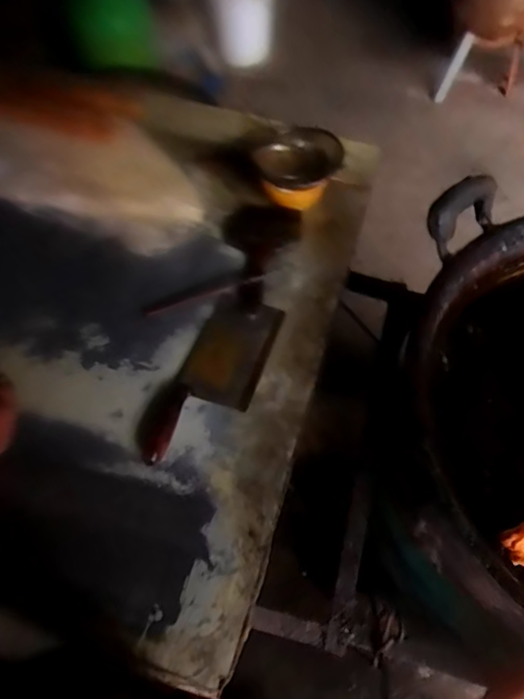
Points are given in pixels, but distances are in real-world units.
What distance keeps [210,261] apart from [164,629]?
54.0cm

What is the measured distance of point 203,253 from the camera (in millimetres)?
854

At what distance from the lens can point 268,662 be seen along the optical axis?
1.23m

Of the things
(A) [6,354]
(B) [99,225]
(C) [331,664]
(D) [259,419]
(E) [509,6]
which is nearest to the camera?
(D) [259,419]

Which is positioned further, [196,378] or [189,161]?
[189,161]

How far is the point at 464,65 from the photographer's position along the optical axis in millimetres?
2156

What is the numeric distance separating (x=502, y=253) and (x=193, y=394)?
1.581ft

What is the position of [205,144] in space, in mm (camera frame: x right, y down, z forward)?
(-106, -383, 956)

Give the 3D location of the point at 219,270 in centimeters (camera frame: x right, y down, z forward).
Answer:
(-7.0, -13.1, 85.1)

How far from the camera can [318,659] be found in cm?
119.8

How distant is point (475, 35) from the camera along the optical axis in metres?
2.04

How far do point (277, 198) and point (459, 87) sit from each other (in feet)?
6.04

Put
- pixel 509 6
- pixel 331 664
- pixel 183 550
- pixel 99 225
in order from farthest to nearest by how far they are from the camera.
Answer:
pixel 509 6
pixel 331 664
pixel 99 225
pixel 183 550

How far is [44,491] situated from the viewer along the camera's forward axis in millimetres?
658

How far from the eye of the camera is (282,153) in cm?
88.7

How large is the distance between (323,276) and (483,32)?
1.84 m

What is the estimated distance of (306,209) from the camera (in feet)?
2.91

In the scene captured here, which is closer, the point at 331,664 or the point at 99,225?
the point at 99,225

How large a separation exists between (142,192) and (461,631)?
864 mm

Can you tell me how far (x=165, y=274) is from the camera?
0.83m

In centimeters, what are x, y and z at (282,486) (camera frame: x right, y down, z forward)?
(2.6, 17.5, 65.6)

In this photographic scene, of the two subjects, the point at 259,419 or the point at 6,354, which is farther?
the point at 6,354

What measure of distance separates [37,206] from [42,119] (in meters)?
0.16
